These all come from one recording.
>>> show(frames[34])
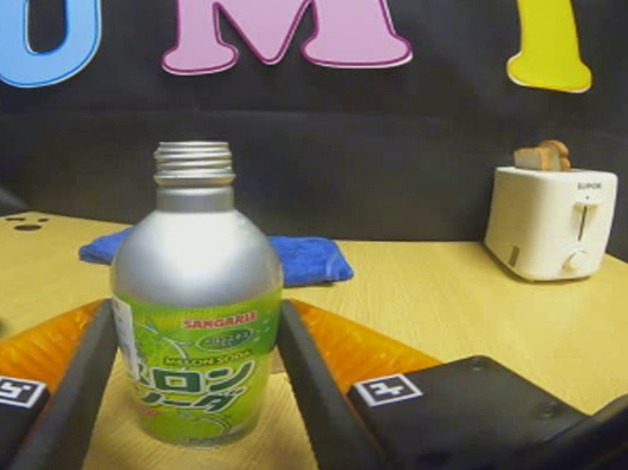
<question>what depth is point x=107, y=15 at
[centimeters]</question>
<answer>44.3 cm.</answer>
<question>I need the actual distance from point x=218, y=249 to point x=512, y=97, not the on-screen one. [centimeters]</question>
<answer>56.9 cm.</answer>
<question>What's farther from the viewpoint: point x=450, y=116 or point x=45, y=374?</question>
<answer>Point x=450, y=116.</answer>
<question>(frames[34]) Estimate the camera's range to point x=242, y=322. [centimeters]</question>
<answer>12.5 cm.</answer>
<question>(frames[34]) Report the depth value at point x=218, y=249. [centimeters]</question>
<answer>11.9 cm.</answer>
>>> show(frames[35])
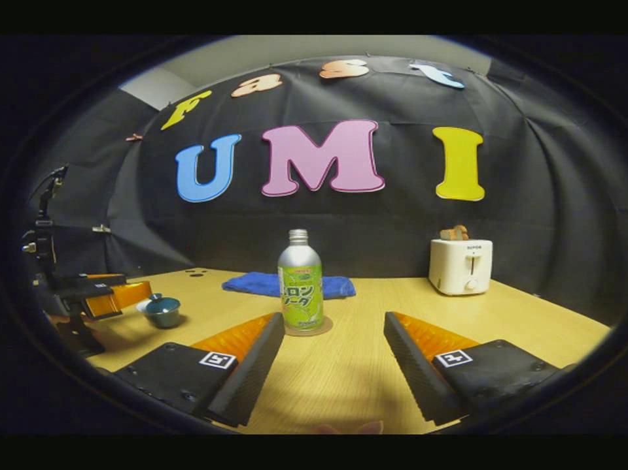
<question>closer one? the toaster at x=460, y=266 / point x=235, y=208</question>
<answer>The toaster at x=460, y=266.</answer>
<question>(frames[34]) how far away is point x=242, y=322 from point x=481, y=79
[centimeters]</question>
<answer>54.9 cm.</answer>
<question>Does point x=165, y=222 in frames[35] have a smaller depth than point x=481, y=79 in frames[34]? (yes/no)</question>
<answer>No.</answer>
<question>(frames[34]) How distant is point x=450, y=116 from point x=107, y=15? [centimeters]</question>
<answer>58.2 cm.</answer>
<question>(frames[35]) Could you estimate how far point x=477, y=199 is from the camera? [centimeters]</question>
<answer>49.1 cm.</answer>
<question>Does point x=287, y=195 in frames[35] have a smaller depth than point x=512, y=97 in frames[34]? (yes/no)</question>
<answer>No.</answer>
